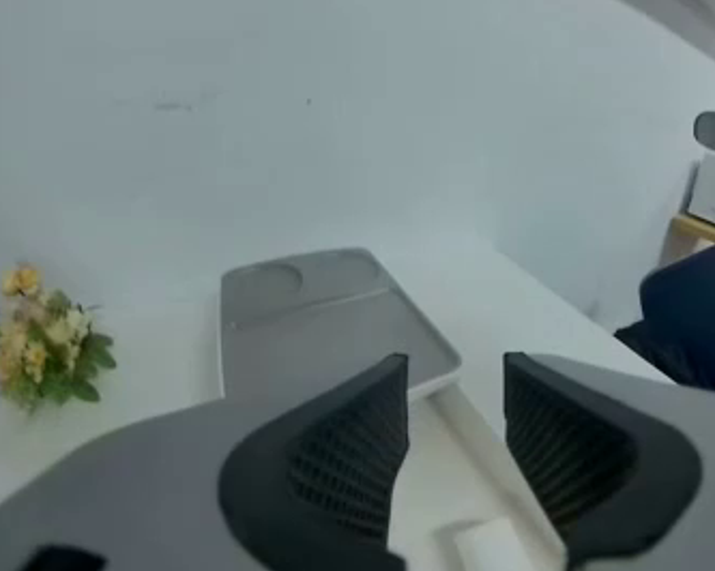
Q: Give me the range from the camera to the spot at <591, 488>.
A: 6.6 centimeters
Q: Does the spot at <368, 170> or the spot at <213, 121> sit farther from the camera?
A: the spot at <368, 170>
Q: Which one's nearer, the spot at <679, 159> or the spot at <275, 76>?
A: the spot at <275, 76>
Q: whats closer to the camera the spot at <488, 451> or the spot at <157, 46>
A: the spot at <488, 451>
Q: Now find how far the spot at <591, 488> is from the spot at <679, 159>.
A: 120.1 centimeters
